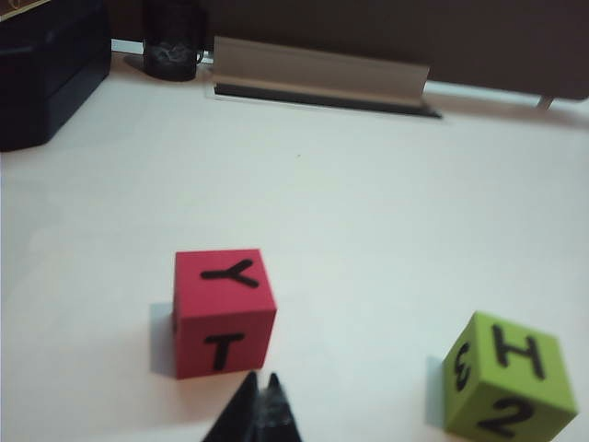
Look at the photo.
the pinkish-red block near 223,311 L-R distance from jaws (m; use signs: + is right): -0.032
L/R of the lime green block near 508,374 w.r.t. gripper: right
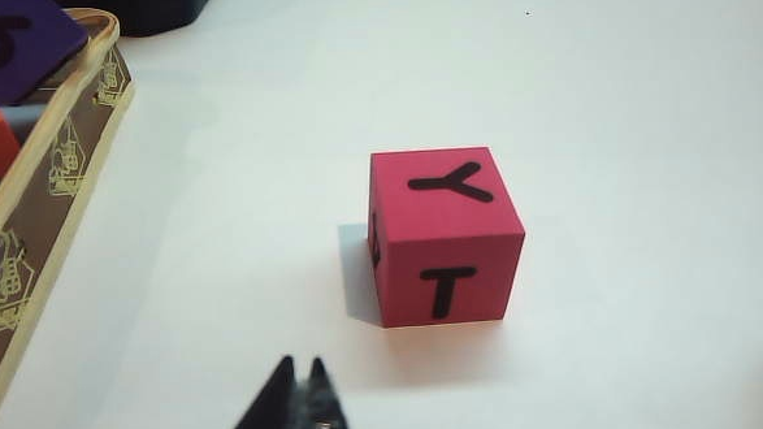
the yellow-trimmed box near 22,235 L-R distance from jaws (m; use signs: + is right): -0.126
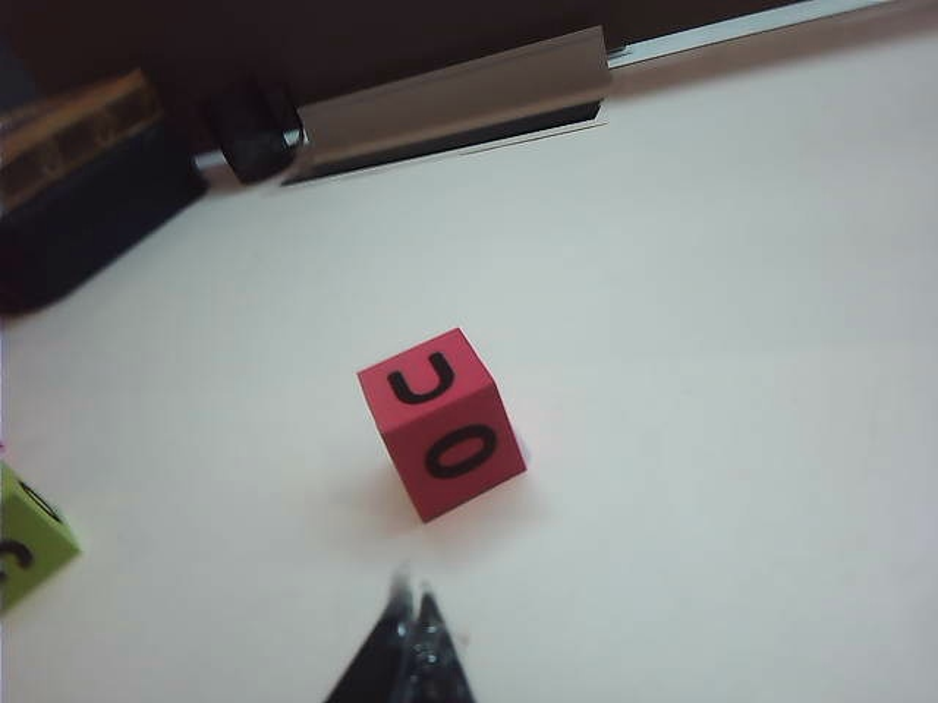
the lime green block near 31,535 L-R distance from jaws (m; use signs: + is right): -0.217
